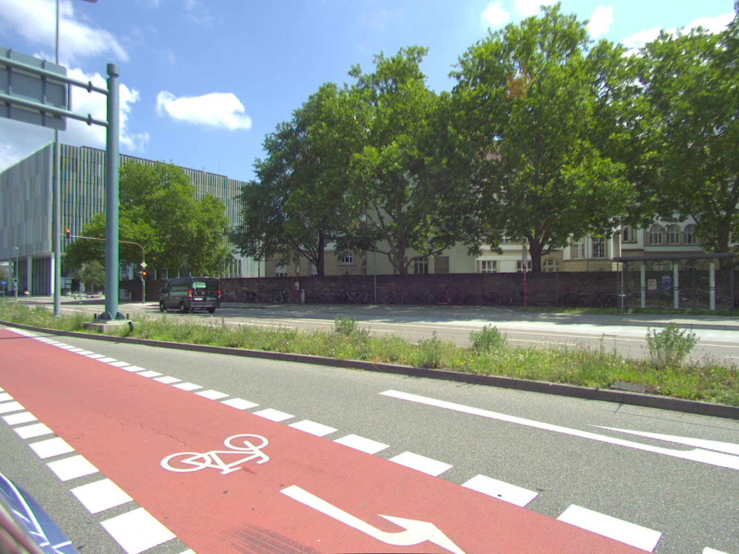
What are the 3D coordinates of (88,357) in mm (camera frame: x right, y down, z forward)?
(-5601, 1565, 9472)

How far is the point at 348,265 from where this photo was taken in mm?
59219

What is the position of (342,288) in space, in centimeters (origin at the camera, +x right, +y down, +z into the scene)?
(-208, 91, 3692)

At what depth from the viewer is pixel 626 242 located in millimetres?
56827

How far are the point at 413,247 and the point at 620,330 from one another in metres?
24.0

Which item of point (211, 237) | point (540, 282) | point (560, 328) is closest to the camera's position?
point (560, 328)

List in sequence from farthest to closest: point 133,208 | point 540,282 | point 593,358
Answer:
1. point 133,208
2. point 540,282
3. point 593,358

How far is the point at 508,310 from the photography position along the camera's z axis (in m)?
26.0

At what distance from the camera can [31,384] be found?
709 centimetres

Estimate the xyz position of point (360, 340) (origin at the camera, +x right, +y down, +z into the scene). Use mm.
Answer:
(-171, 1237, 9283)

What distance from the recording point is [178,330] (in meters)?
11.8

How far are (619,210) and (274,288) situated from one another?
93.3 ft

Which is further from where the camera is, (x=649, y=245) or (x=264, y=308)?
(x=649, y=245)

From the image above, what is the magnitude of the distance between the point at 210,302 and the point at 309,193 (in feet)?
31.8

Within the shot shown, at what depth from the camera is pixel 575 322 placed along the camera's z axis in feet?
61.6

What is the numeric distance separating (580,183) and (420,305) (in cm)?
1469

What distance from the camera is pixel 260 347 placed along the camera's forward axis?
9184 mm

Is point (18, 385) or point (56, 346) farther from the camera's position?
point (56, 346)

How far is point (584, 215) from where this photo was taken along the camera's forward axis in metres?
22.9

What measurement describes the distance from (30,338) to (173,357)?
715 centimetres

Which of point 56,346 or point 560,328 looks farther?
point 560,328

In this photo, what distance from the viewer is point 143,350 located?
10.4 meters

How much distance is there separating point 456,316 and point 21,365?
17771 mm
